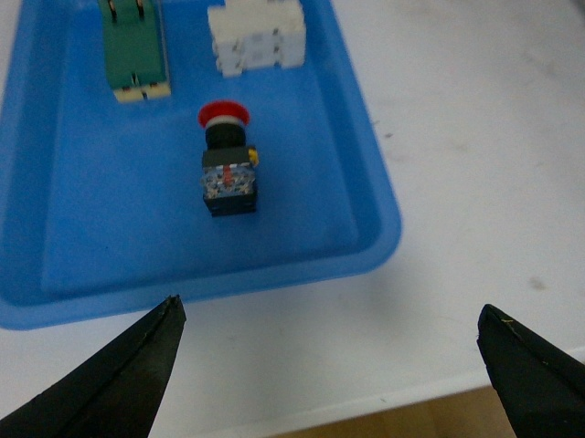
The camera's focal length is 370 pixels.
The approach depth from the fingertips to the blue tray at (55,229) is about 158 mm.
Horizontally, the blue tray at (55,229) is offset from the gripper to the left.
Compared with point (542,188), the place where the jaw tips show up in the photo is lower.
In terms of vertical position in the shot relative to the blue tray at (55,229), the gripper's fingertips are further down.
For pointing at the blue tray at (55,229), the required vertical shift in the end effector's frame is down.
